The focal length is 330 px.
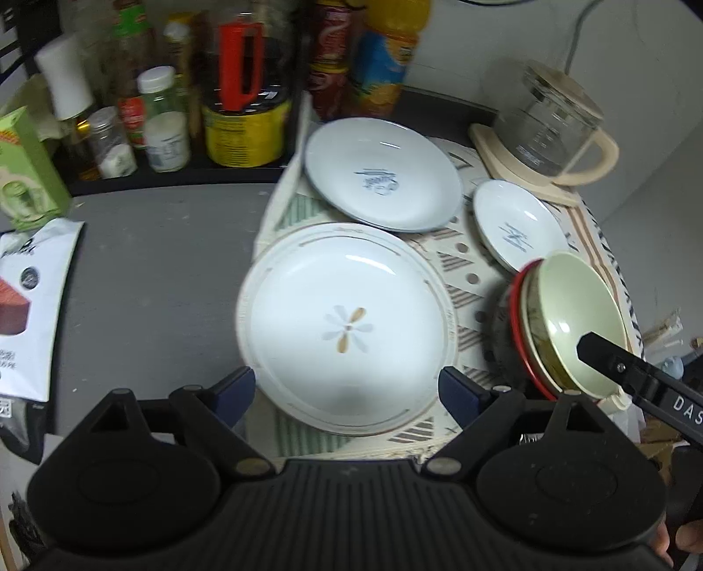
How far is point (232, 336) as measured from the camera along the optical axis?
29.2 centimetres

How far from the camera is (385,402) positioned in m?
0.278

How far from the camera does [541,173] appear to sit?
438mm

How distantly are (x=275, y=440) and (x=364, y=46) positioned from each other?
1.539ft

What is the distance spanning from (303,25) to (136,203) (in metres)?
0.278

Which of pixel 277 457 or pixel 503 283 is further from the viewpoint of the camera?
pixel 503 283

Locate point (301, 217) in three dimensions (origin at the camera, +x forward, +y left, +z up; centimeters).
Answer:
(36.0, 5.2, 8.5)

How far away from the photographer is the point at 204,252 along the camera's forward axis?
32.4cm

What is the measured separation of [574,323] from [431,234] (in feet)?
0.684

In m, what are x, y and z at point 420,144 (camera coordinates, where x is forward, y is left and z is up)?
(0.424, -0.102, 0.212)

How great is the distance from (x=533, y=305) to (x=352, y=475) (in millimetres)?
253

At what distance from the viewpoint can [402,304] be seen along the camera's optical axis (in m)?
0.327

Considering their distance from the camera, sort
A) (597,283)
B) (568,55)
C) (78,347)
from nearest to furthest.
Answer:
(78,347) → (597,283) → (568,55)

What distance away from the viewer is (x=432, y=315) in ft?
1.049

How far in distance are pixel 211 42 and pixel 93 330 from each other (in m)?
0.311

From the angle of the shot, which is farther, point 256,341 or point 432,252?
point 432,252

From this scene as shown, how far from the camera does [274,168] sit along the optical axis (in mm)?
359

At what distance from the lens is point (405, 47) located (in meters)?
0.335

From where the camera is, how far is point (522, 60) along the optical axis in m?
0.418

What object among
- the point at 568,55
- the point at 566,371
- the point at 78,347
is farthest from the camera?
the point at 568,55

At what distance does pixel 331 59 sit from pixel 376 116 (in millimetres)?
112

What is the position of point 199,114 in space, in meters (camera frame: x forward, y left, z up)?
(0.318, 0.177, 0.213)

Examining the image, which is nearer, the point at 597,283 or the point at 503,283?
the point at 597,283
